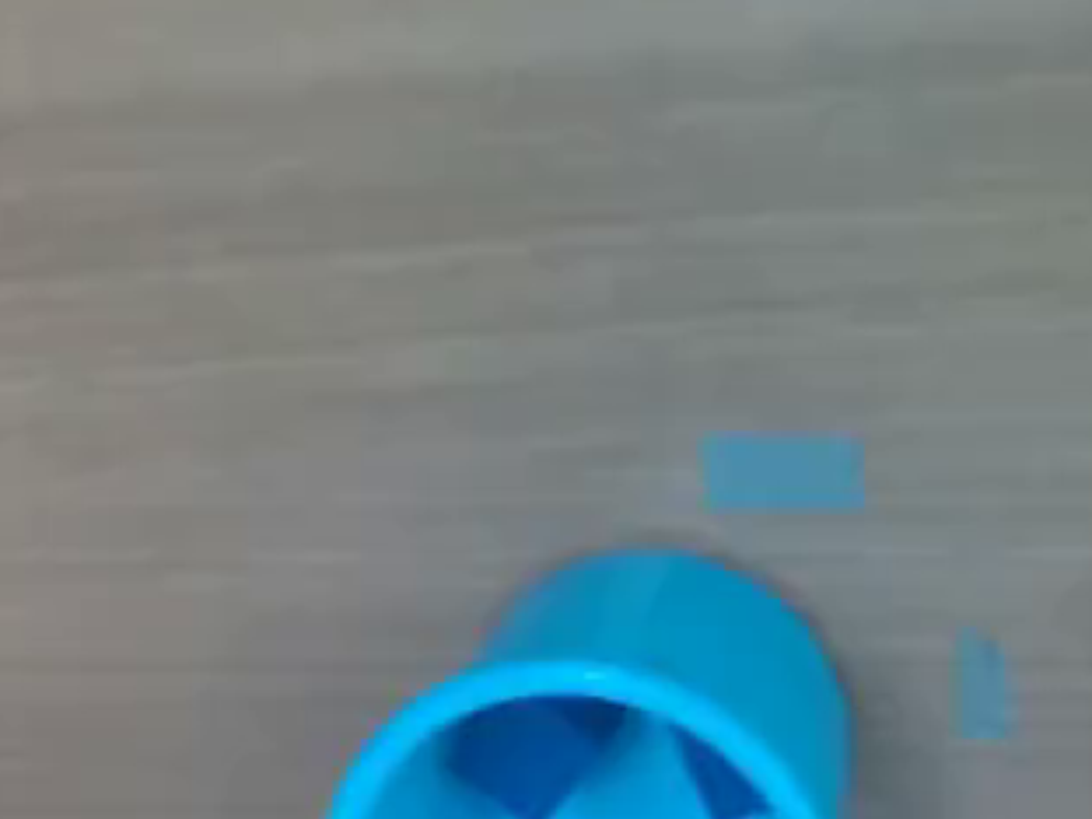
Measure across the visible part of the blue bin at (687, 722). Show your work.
True size ≈ 9.2 cm
Edges: (344, 784), (845, 784)
Apparent size = 845 − 344 = 501 px
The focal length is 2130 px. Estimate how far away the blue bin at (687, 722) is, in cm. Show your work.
Distance from the camera = focal length × true size / apparent size = 2130 × 9.2 / 501 = 39.1 cm
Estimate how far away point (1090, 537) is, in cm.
44.1
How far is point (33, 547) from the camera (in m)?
0.475
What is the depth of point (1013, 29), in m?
0.415
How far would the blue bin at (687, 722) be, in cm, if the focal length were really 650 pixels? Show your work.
Distance from the camera = focal length × true size / apparent size = 650 × 9.2 / 501 = 11.9 cm
